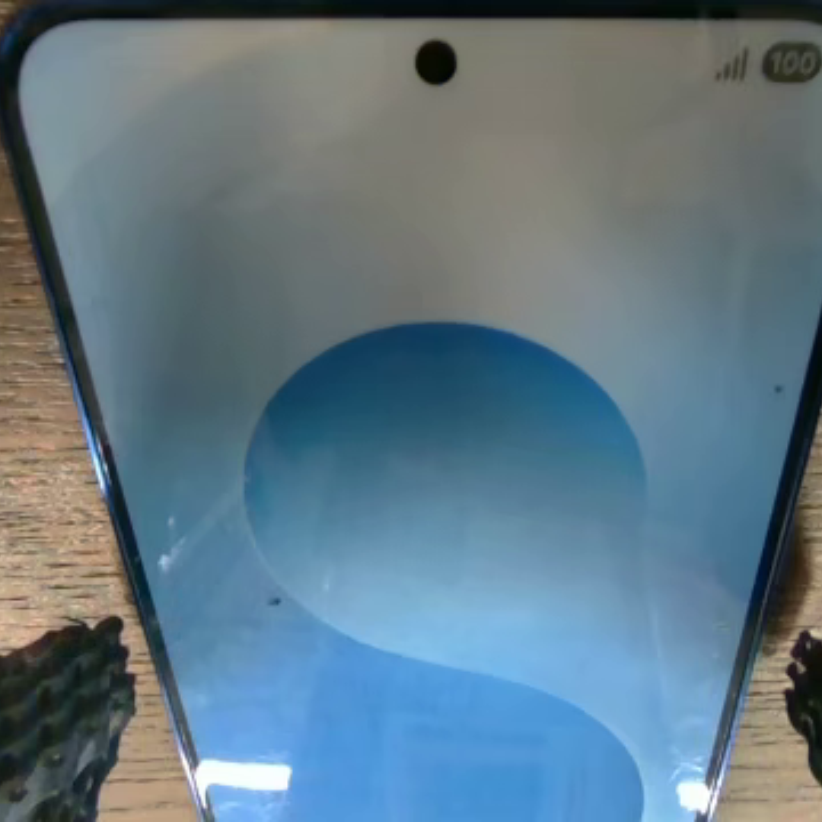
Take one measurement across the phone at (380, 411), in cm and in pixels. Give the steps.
Actual size: about 7.8 cm
Endpoints: (83, 411), (816, 411)
Size in pixels = 816 - 83 = 733 px
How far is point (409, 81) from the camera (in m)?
0.06
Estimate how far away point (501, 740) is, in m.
0.10
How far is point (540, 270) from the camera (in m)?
0.07
